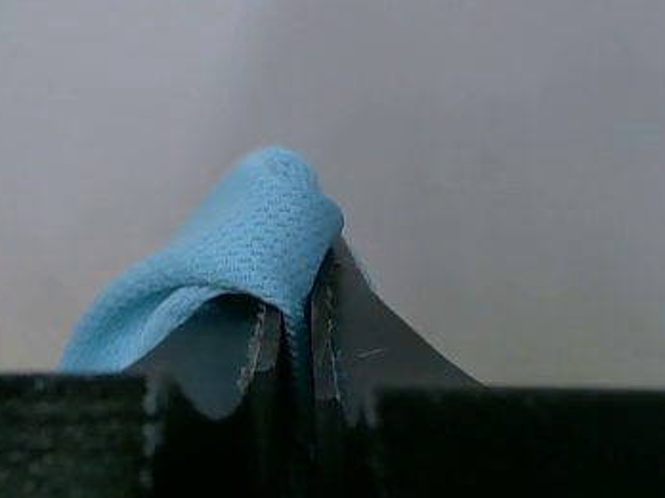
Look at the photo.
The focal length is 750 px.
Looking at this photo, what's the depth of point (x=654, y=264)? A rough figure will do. Around 50 cm
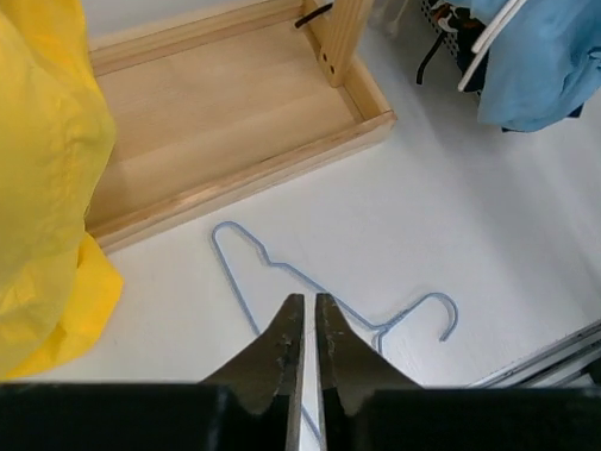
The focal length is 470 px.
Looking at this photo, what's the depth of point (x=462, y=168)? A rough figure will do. Around 63 cm
